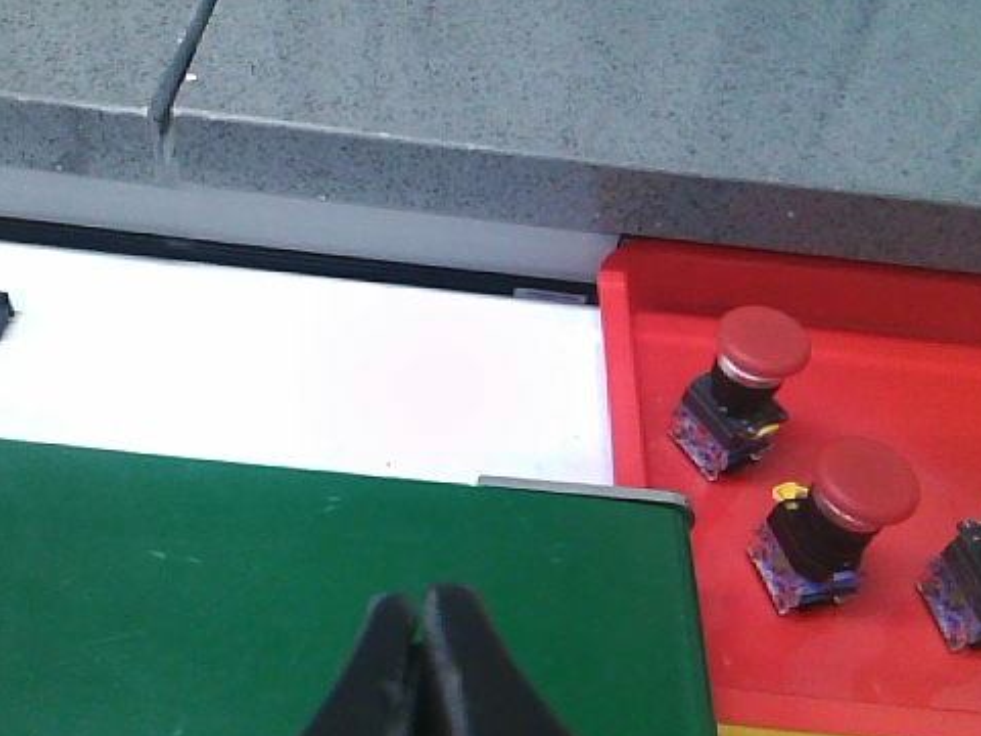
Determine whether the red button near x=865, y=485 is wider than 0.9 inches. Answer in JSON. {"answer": true}
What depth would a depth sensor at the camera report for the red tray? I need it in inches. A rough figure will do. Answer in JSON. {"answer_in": 20}
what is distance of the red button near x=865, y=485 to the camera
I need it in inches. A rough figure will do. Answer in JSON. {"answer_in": 14}
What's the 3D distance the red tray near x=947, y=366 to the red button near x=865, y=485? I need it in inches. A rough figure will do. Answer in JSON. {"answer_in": 8}
